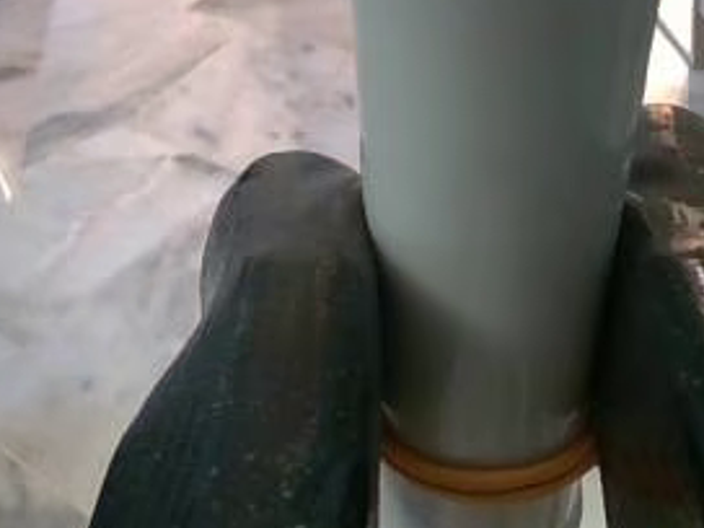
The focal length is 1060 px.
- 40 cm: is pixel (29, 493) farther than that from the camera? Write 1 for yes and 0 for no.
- 1
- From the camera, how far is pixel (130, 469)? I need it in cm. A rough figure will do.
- Roughly 7 cm.
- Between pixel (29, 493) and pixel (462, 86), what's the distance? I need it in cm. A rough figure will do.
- About 105 cm, straight-line.
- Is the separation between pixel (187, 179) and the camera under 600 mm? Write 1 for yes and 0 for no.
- 0
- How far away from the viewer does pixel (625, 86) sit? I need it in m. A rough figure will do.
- 0.07 m or so.
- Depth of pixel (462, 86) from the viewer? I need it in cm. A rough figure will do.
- It's roughly 7 cm from the lens.
